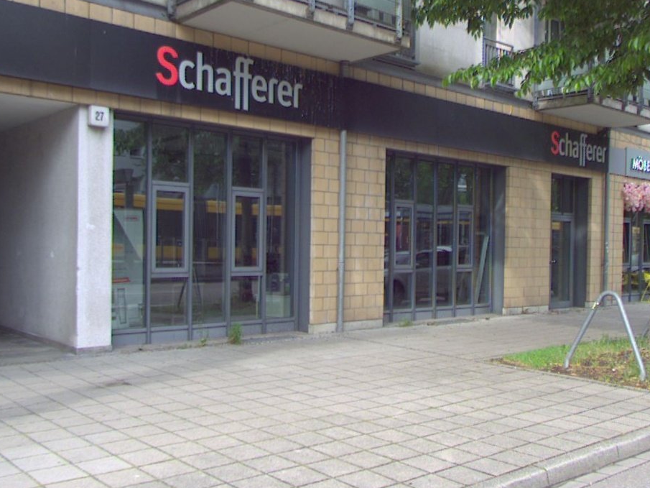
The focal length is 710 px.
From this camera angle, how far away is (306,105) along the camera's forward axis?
10.7m

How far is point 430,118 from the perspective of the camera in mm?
12647

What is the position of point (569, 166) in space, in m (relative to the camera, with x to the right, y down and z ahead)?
(5.48, -1.67, 16.21)

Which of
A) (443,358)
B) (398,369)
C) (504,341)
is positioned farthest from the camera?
(504,341)

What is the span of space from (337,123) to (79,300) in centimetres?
480

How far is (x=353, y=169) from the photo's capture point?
11629 mm

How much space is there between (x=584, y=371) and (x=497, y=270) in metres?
6.66

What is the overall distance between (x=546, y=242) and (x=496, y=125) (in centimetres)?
305

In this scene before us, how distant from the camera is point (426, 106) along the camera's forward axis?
12572mm

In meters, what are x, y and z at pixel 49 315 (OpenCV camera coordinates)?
(-3.68, 0.91, 9.37)

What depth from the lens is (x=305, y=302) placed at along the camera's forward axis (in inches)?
447

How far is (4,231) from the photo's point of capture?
10.7 metres

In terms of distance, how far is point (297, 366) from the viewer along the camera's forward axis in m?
8.30

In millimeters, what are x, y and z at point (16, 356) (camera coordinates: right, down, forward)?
(-3617, 1275, 8241)

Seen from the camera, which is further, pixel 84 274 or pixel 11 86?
pixel 84 274

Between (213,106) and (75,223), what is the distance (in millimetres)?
2393

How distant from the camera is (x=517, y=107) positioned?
14.8 m

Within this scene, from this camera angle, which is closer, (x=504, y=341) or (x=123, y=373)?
(x=123, y=373)

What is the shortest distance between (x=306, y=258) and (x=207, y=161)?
9251mm

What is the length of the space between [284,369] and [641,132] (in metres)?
14.3

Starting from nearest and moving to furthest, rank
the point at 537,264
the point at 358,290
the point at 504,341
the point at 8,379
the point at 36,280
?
the point at 8,379, the point at 36,280, the point at 504,341, the point at 358,290, the point at 537,264

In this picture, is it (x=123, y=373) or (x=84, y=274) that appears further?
(x=84, y=274)

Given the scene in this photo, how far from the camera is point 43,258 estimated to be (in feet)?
31.2
